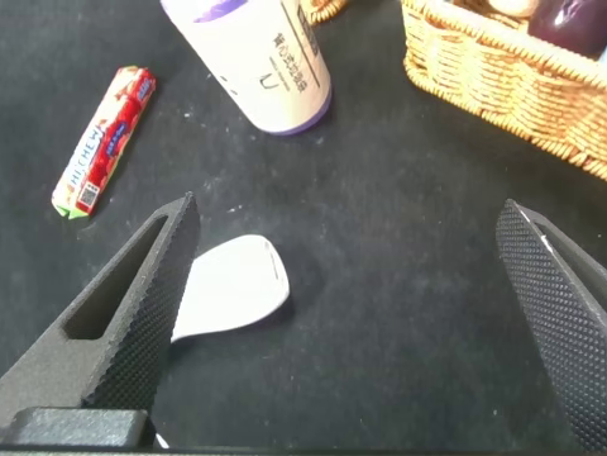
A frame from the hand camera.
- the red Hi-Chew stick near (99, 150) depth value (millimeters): 314
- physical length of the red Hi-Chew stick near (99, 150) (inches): 5.2
